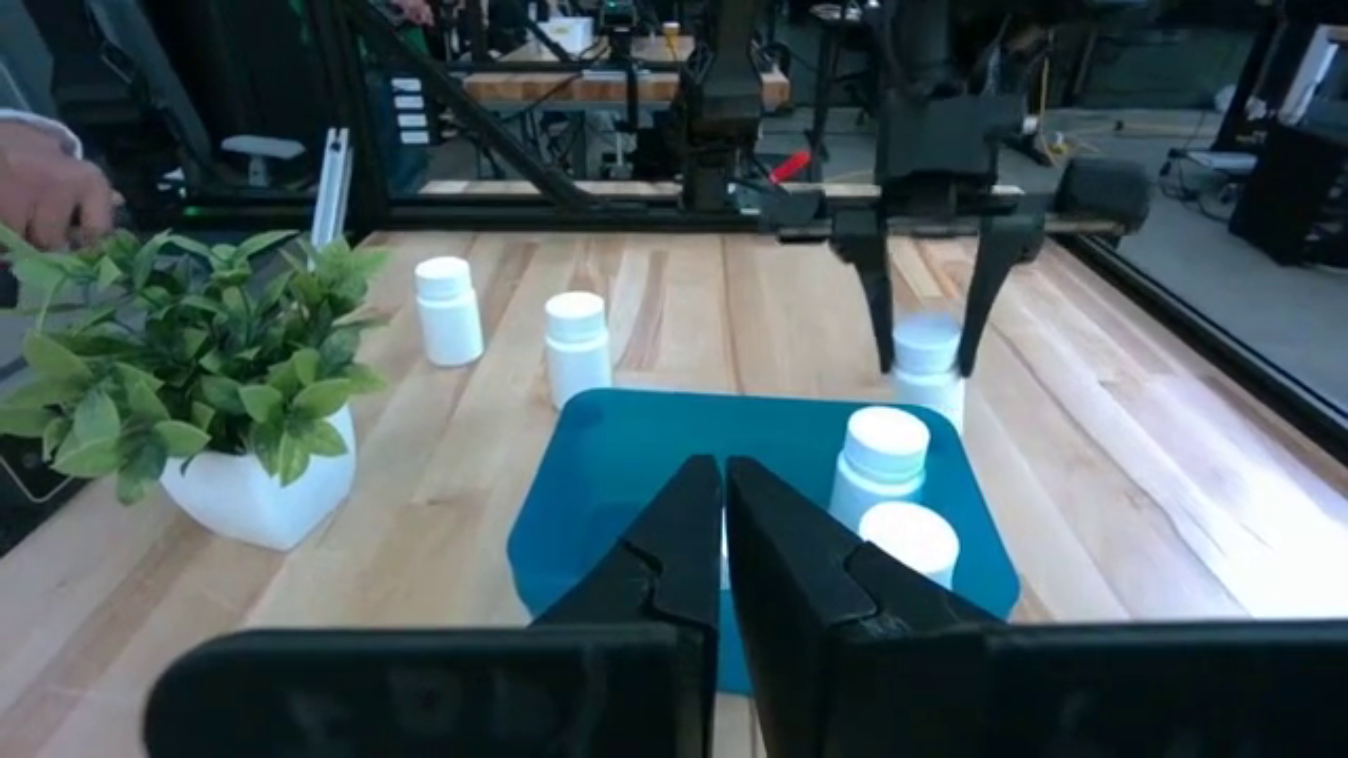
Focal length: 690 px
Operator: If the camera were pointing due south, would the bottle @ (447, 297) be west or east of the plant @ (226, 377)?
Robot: West.
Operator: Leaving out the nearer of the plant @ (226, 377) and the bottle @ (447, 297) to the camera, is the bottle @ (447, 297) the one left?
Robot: Yes.
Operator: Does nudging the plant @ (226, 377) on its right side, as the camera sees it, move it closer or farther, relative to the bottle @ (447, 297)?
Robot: Farther.
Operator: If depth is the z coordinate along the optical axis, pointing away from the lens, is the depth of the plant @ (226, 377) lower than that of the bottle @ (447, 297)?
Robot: Yes.
